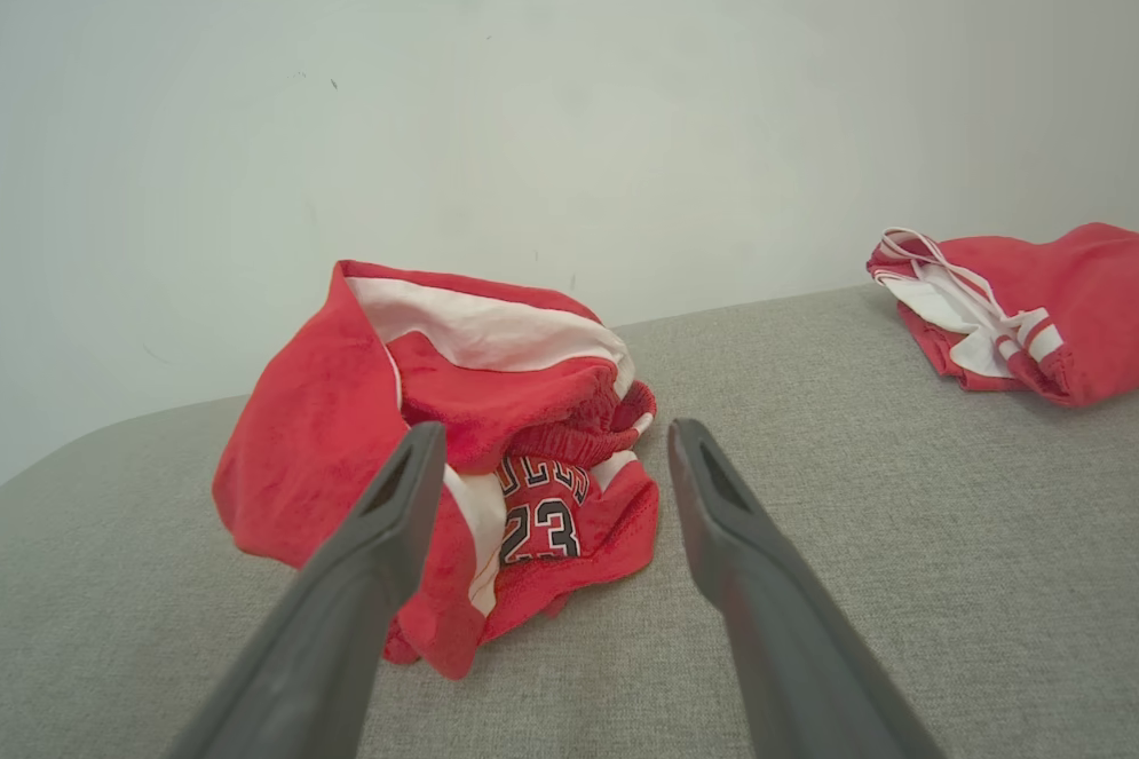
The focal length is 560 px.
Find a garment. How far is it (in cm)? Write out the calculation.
Pixel: (481, 355)
Endpoints: (287, 345), (623, 576)
Size in pixels = sqrt((623 - 287)**2 + (576 - 345)**2) = 408 px
Physical size ~ 15.0 cm
Distance from the camera = focal length * physical size / size in pixels = 560 * 15.0 / 408 = 20.6 cm
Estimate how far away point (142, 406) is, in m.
0.78
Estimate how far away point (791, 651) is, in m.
0.07
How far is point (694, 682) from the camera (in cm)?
18.3
